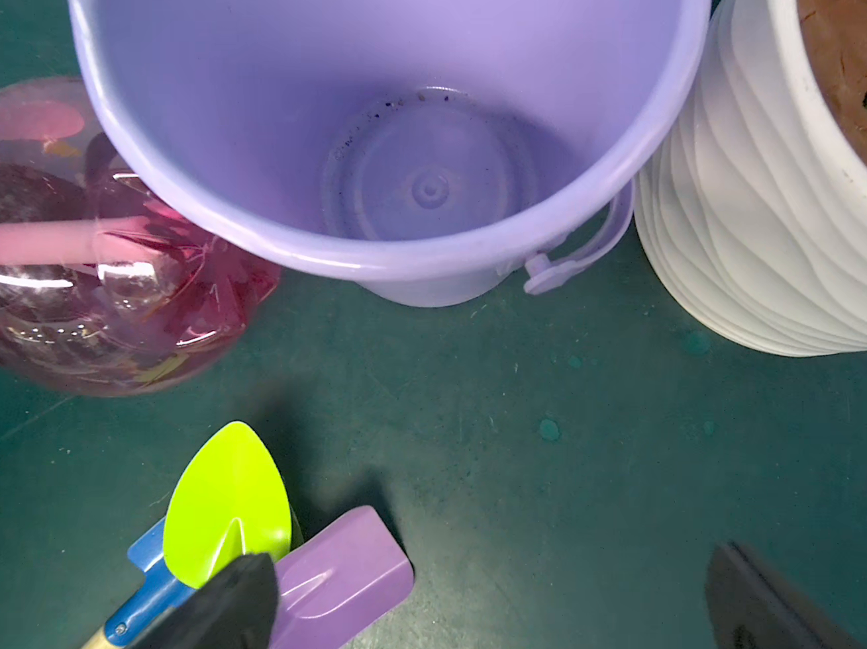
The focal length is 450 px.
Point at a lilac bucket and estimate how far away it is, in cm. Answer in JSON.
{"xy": [388, 118], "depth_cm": 32.6}
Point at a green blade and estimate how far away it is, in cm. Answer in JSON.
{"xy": [229, 504], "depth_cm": 26.4}
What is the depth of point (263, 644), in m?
0.096
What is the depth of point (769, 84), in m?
0.161
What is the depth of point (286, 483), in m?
0.287
